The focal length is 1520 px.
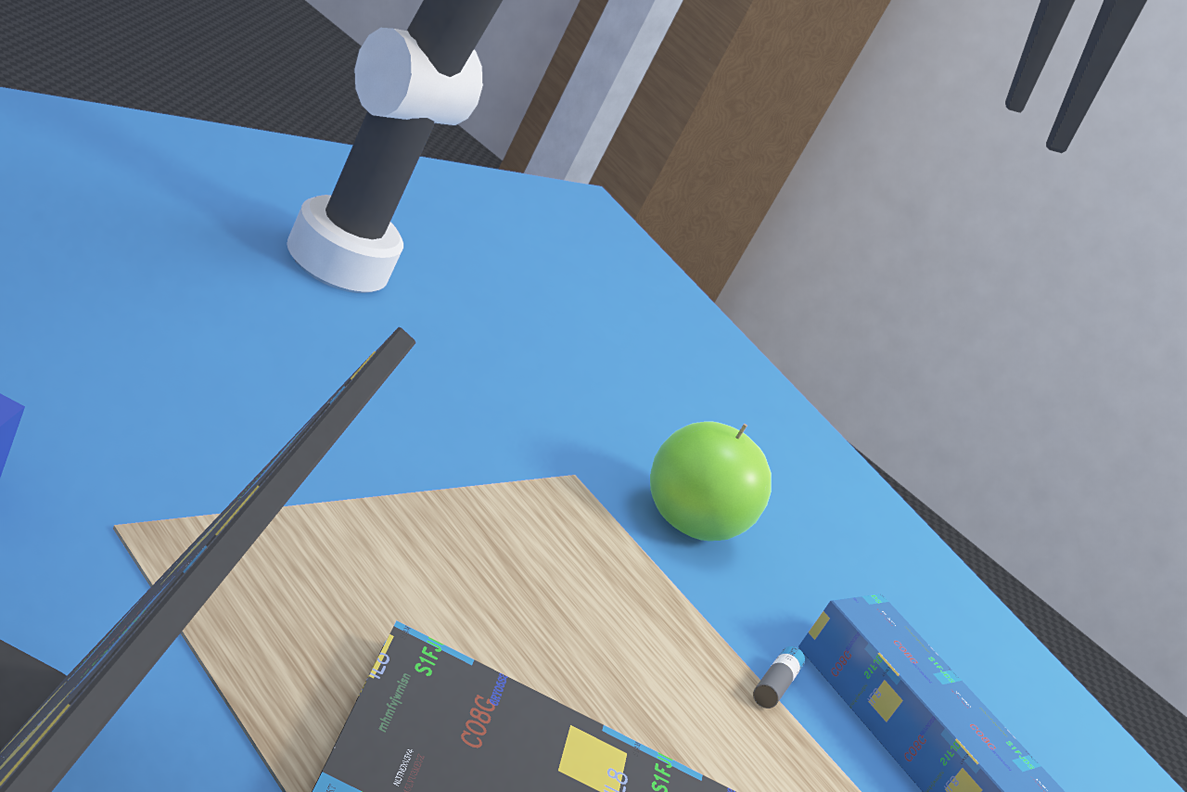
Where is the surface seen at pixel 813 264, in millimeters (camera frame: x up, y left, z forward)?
(300, -503, 3476)

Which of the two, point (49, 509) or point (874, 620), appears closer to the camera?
point (49, 509)

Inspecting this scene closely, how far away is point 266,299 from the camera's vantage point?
3.068 feet

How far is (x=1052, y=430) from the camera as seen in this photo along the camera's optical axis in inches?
126.44

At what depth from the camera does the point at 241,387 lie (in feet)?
2.769

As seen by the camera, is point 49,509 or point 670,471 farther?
point 670,471

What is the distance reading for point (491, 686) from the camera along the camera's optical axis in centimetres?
70.6

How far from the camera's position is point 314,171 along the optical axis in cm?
111.8

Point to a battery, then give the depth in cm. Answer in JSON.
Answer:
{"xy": [779, 677], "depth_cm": 82.2}

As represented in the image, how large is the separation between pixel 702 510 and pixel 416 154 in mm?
290

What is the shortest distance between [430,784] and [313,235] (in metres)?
0.441

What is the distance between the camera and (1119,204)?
3068mm

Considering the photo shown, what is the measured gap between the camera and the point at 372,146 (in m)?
0.953

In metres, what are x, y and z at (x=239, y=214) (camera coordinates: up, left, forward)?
(0.120, 0.235, 1.009)

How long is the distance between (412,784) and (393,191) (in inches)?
17.70

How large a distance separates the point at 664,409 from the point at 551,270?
0.560 feet

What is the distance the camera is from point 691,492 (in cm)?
89.6

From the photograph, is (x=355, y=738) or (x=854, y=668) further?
(x=854, y=668)
